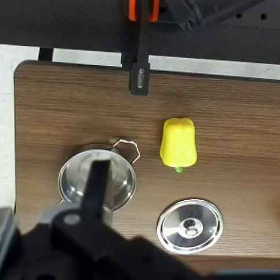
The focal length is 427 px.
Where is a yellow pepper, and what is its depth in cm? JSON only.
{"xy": [179, 144], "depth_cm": 55.3}
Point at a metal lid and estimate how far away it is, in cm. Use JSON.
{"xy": [189, 226], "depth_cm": 65.9}
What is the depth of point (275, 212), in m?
0.67
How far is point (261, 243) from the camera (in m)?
0.69
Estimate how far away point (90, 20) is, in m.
0.50
